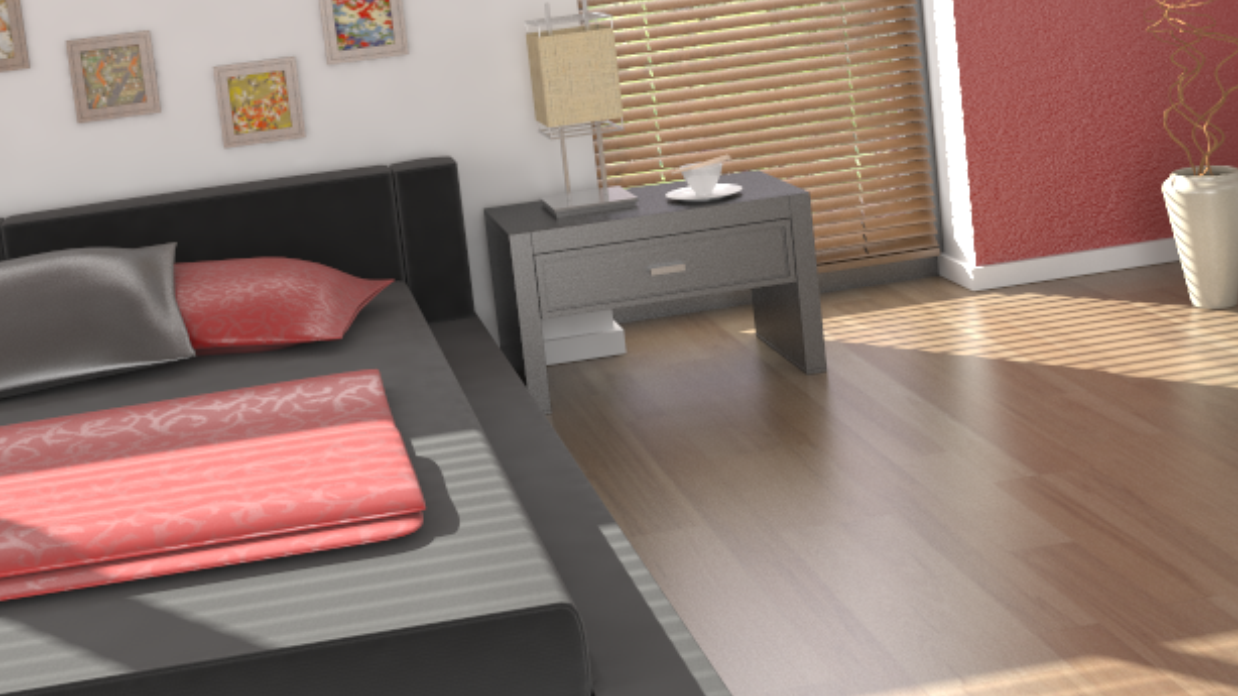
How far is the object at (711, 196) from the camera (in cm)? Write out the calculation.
Opposite edges: (664, 197), (743, 189)
True size ≈ 18.5 cm
Apparent size = √((743 − 664)² + (197 − 189)²) = 79 px
Focal length ≈ 1790 px
Depth = focal length × true size / apparent size = 1790 × 18.5 / 79 = 419.2 cm
